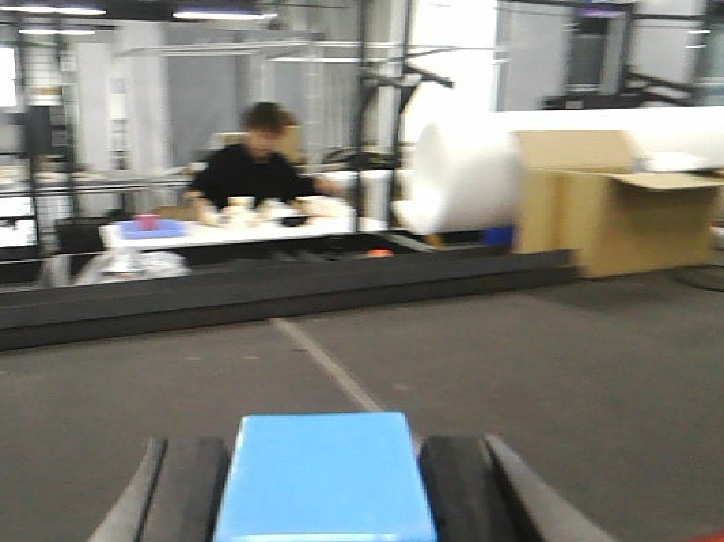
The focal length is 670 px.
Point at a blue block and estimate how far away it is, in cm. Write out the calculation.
Position in the image: (323, 503)
Endpoints: (215, 531), (436, 531)
Apparent span = 436 - 215 = 221 px
Physical span ≈ 2.8 cm
Depth = focal length * physical span / apparent span = 670 * 2.8 / 221 = 8.5 cm
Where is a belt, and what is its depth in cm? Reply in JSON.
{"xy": [23, 409], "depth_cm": 92.6}
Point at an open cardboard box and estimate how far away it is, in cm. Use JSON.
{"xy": [620, 204], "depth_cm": 147.5}
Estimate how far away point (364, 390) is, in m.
0.976
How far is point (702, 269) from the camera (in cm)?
163.1
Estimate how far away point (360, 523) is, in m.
0.086
